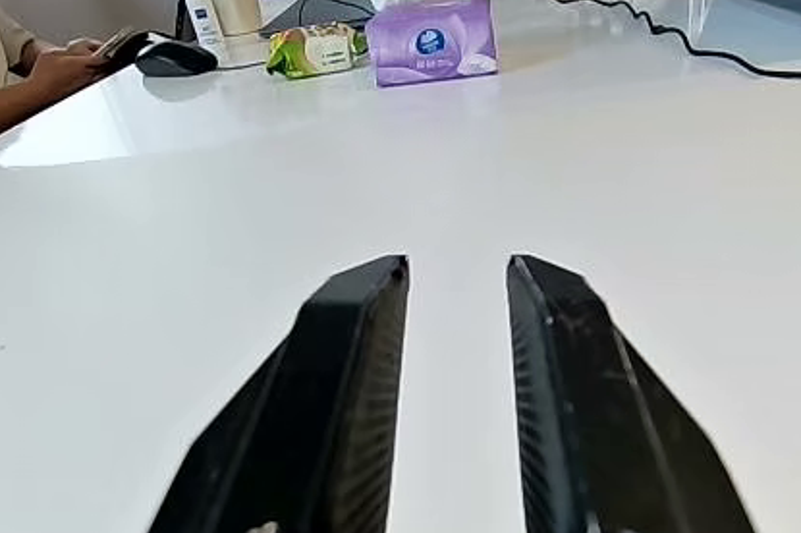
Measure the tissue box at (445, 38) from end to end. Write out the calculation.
True span ≈ 11.6 cm
Endpoints: (369, 48), (493, 33)
Span in pixels = sqrt((493 - 369)^2 + (48 - 33)^2) = 125 px
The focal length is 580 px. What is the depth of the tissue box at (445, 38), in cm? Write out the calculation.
Distance from the camera = focal length * true span / span in pixels = 580 * 11.6 / 125 = 53.8 cm
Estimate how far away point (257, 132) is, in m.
0.504
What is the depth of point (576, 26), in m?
0.692
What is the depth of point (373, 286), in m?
0.082
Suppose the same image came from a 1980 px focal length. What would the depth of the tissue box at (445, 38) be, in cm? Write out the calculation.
Distance from the camera = focal length * true span / span in pixels = 1980 * 11.6 / 125 = 183.7 cm
